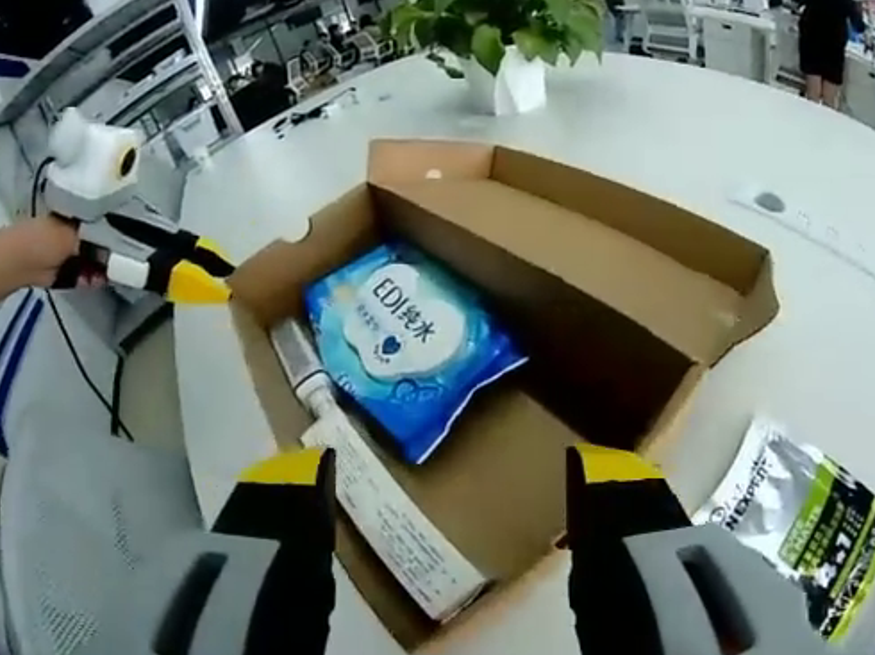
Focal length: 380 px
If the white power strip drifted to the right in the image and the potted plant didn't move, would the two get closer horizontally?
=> no
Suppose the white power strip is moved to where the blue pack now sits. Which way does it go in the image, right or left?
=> left
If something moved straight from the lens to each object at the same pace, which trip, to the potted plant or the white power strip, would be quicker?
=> the white power strip
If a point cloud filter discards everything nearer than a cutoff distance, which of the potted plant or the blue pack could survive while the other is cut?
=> the potted plant
